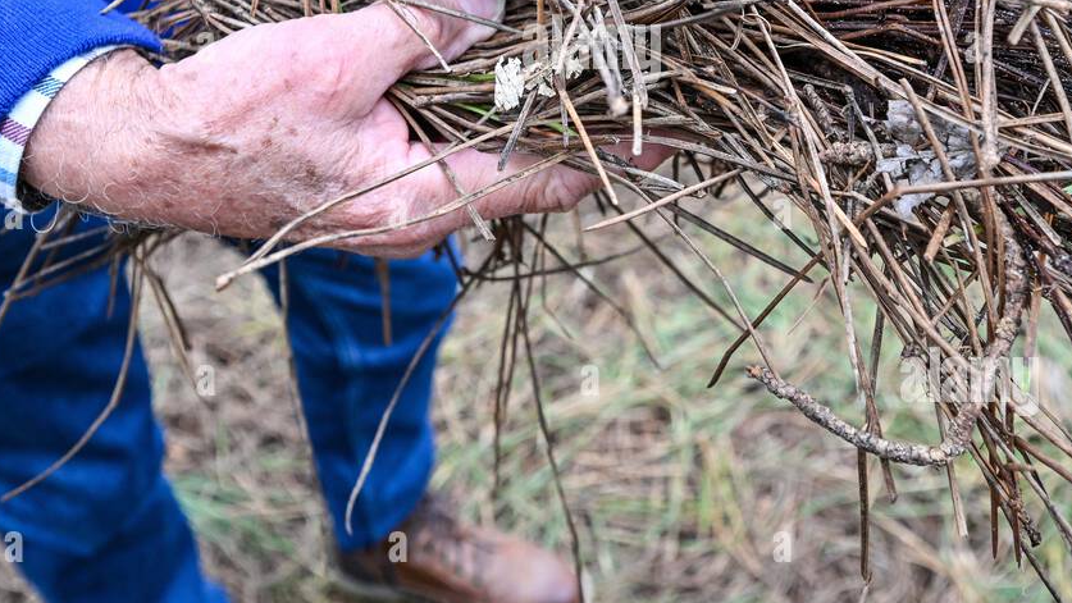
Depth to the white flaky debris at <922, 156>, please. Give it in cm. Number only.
50.8
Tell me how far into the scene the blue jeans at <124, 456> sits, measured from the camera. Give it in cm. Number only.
83.6
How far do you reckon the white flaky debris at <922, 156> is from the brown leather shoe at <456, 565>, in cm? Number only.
62.3
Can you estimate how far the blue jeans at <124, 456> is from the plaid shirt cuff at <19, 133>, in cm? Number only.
35.7
